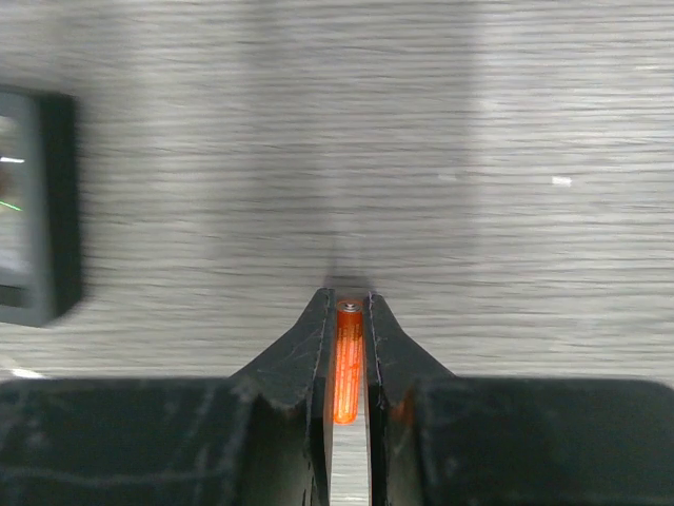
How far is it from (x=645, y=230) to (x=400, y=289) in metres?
0.08

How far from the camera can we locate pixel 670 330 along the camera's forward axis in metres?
0.14

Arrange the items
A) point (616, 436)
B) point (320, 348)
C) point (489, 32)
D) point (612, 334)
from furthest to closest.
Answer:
1. point (612, 334)
2. point (489, 32)
3. point (320, 348)
4. point (616, 436)

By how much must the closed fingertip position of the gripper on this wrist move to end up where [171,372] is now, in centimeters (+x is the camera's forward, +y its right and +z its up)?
(1.7, -6.4, -2.6)

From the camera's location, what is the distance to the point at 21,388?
1.38 inches

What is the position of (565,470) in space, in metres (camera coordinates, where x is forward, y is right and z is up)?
(0.029, 0.015, -0.015)

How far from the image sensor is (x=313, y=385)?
0.08 meters

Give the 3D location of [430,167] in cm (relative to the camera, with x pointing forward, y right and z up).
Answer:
(13.6, 2.8, 2.6)

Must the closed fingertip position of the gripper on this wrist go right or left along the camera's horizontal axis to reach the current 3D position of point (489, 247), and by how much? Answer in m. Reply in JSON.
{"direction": "right", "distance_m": 0.043}

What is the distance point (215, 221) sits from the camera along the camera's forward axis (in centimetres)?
14.7

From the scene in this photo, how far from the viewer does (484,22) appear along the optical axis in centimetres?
12.2

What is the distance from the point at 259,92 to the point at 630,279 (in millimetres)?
130

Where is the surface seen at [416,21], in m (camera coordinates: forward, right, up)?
(0.124, 0.022, 0.064)

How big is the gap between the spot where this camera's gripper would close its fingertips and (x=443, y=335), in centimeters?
3.3

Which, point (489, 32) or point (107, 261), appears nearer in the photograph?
point (489, 32)

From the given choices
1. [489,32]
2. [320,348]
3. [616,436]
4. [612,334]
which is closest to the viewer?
[616,436]

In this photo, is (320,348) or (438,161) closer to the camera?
(320,348)

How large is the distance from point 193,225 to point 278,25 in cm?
6.5

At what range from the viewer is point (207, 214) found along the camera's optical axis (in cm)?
14.7

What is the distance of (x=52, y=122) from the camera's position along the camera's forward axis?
0.436 feet

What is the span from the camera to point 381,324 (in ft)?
0.37

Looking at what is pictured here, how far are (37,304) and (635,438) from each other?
15.6 cm

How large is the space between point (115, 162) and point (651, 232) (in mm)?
168

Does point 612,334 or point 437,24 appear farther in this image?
point 612,334

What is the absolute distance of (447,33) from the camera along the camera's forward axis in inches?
4.89

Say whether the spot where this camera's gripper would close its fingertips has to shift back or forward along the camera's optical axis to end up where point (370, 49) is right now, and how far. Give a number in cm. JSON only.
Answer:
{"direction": "back", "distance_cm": 2.2}

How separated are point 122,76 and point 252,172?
0.05 m
